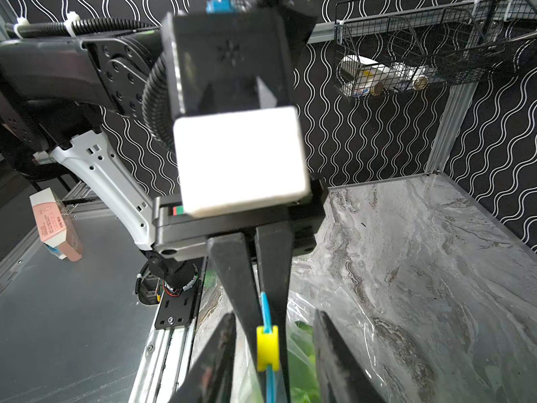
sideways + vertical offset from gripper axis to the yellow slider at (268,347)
Left by 0.2in / down by 0.2in
